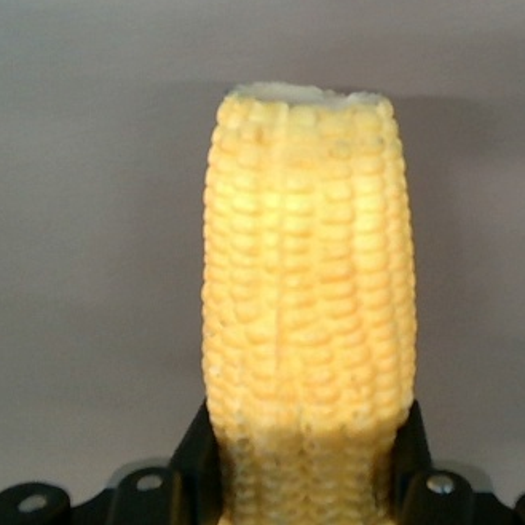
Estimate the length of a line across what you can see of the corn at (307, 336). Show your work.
True size ~ 4.2 cm
Opposite edges: (203, 336), (414, 336)
Apparent size = 414 - 203 = 211 px
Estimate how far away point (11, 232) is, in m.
0.179
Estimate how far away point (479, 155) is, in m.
0.162
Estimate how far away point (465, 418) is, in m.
0.189
